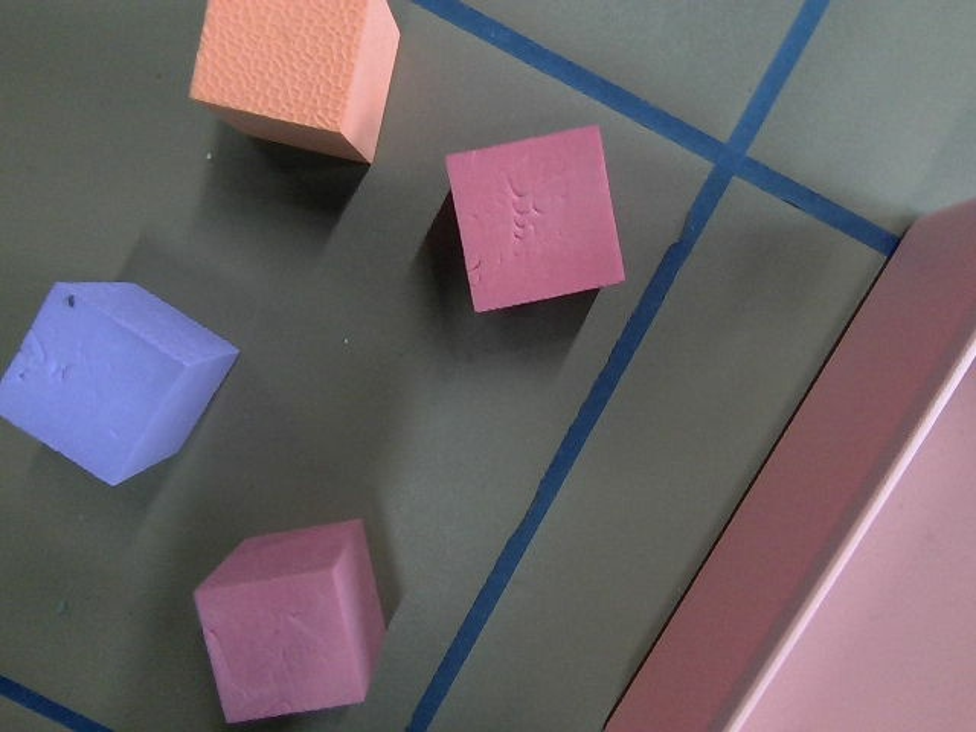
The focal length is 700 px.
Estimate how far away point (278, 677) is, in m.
0.295
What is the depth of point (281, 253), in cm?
33.6
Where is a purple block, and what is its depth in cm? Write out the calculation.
Location: (113, 377)
Opposite edges: (32, 328), (191, 427)
Apparent size = √((191 - 32)² + (427 - 328)²) = 187 px
Actual size ≈ 7.8 cm
Depth = focal length · actual size / apparent size = 700 · 7.8 / 187 = 29.2 cm
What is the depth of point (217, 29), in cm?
26.7
